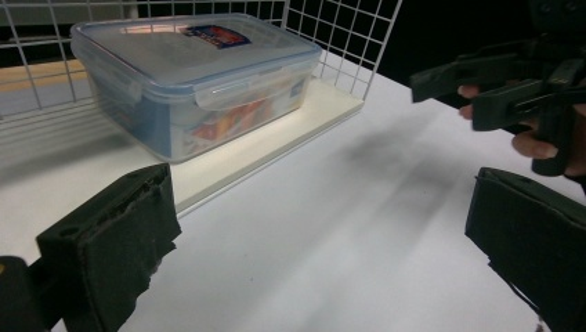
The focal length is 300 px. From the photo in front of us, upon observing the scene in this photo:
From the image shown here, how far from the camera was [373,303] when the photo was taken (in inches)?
7.47

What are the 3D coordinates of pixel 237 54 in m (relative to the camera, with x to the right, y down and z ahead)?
(-0.046, -0.091, 0.243)

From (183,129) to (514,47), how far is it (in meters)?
0.27

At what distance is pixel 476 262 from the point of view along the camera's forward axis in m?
0.23

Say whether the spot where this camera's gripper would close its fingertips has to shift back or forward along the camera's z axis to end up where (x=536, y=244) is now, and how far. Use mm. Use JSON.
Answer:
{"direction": "back", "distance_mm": 46}

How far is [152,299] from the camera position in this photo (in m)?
0.17

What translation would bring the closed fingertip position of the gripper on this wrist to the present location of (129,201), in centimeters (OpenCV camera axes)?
(-4.9, 0.1, -4.3)

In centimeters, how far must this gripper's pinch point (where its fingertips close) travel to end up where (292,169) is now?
16.7

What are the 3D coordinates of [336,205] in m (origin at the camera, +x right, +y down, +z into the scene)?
(0.037, 0.033, 0.254)

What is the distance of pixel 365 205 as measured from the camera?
0.26m

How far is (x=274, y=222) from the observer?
226 millimetres

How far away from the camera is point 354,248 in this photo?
22.2cm

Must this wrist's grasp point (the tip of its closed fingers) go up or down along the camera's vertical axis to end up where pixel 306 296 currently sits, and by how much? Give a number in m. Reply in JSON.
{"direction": "down", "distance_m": 0.073}

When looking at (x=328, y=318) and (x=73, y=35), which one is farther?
(x=73, y=35)

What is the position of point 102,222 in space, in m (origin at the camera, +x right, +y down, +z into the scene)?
(-0.039, 0.012, 0.062)

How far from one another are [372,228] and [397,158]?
12.1cm

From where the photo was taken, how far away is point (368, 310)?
7.31 inches

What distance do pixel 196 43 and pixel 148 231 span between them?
0.682 feet

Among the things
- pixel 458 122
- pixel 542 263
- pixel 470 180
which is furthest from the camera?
pixel 458 122

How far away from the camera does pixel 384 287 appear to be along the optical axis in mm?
201

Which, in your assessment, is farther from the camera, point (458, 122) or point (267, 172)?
point (458, 122)

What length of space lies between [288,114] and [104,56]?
178 millimetres

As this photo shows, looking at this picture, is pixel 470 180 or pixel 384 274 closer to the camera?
pixel 384 274

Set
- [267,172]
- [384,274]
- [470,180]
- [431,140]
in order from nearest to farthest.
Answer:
[384,274], [267,172], [470,180], [431,140]

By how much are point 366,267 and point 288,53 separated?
192mm

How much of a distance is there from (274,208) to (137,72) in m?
0.13

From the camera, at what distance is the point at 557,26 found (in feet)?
0.73
